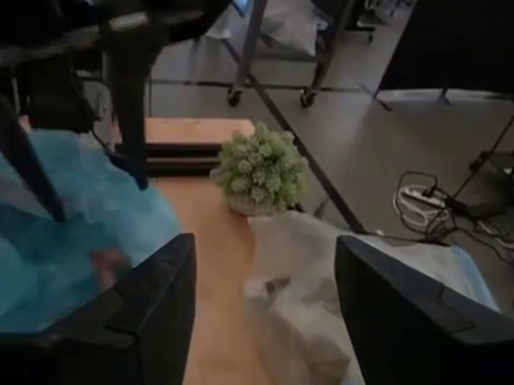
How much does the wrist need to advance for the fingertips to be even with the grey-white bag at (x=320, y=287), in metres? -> 0.323
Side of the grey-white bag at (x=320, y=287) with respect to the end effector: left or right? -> right
